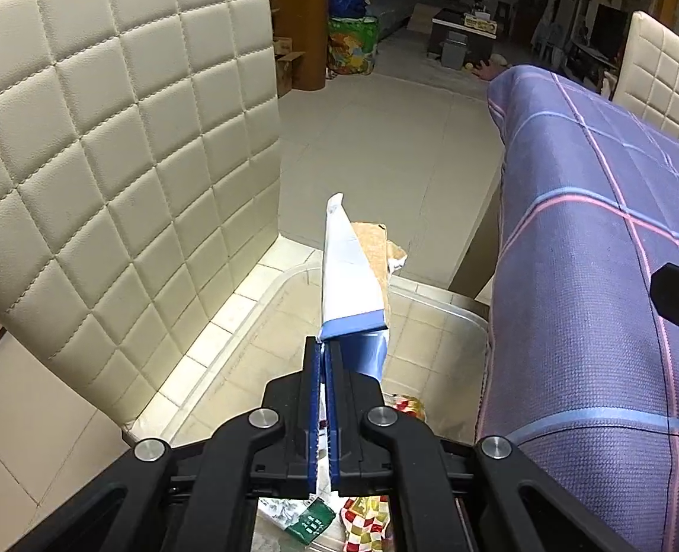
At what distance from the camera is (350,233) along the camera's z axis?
5.70 inches

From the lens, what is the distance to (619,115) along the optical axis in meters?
0.385

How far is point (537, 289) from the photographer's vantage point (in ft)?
0.653

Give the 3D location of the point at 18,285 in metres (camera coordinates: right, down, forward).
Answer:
(-0.219, 0.011, 0.177)

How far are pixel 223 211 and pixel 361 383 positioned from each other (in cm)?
36.2

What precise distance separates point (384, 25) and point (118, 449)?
3699 mm

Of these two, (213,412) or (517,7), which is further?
(517,7)

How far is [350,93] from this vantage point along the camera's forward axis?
208.1 centimetres

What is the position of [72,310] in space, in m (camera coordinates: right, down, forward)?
(-0.214, 0.031, 0.235)

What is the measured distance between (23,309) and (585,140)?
0.509 metres

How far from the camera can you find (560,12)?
137.47 inches

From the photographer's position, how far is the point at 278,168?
475mm

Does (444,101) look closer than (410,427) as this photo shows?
No

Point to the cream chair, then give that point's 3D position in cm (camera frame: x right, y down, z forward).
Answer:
[84, 135], at (-18.7, -10.1, 20.4)

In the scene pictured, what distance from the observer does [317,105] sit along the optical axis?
6.353ft

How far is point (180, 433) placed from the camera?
370 mm

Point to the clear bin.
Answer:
(439, 319)

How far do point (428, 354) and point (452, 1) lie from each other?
18.606 ft

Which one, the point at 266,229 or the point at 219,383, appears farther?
the point at 266,229
